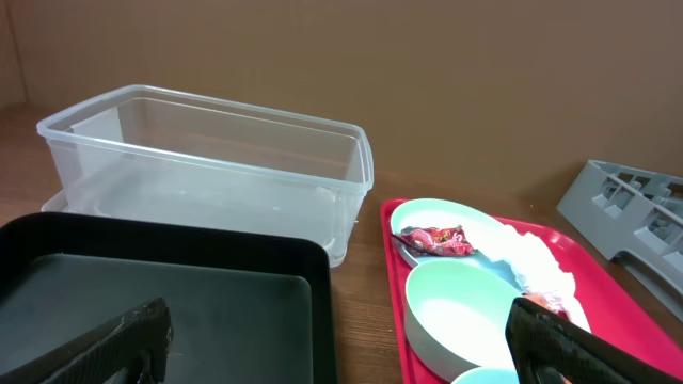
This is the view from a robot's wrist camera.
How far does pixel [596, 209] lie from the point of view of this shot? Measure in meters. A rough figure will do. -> 0.55 meters.
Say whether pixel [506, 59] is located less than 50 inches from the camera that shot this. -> Yes.
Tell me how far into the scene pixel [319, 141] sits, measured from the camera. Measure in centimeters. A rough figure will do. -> 48 centimeters.
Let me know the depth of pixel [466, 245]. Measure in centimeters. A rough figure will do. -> 43 centimeters.
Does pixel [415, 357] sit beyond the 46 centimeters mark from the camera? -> No.
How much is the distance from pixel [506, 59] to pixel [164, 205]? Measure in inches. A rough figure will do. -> 20 inches.
